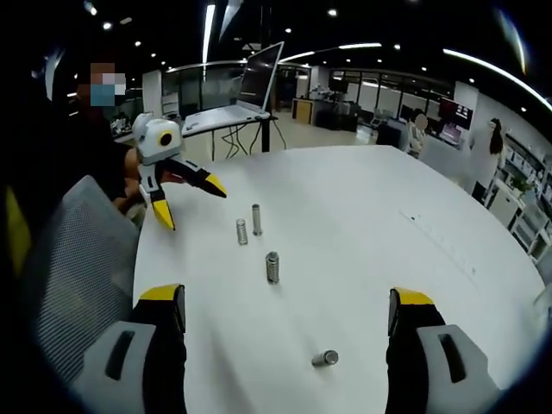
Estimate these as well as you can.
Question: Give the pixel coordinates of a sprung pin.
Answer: [326, 357]

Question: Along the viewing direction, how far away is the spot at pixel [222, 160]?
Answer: Roughly 57.0 cm.

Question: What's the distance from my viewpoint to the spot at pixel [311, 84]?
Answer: Roughly 523.5 cm.

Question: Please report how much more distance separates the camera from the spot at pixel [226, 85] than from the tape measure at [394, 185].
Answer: Not visible.

